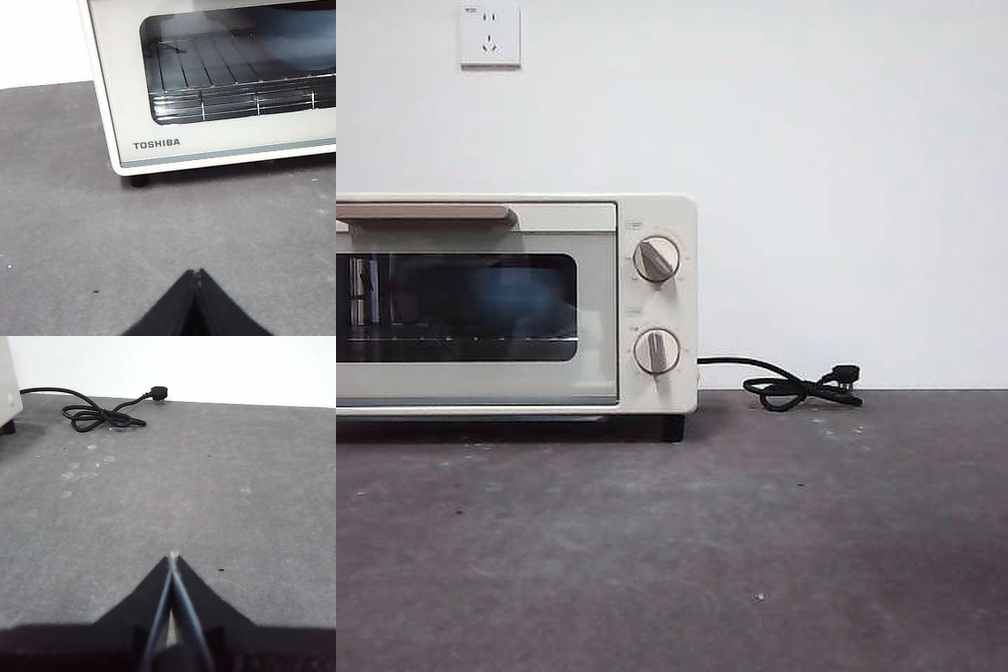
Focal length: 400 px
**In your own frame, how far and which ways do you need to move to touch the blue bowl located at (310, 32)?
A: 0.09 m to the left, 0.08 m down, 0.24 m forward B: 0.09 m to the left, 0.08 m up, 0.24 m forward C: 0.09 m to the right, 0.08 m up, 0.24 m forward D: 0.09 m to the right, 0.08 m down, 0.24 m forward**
C

